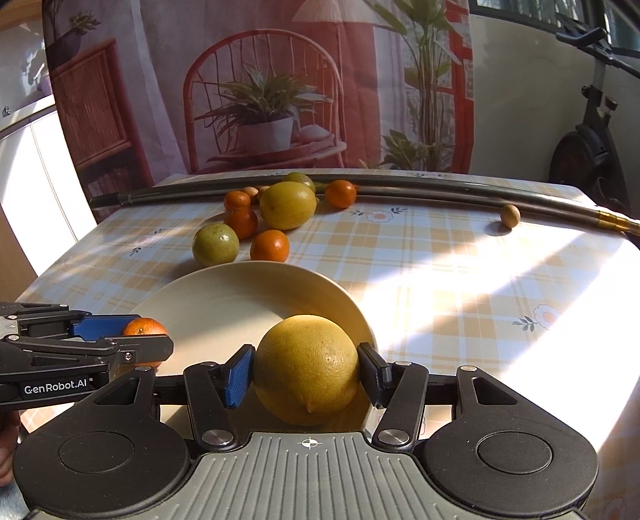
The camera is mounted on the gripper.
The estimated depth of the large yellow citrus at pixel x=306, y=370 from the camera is 0.108 meters.
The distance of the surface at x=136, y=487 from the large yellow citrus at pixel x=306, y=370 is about 0.077 meters.
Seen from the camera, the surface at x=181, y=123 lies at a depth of 0.619 meters.
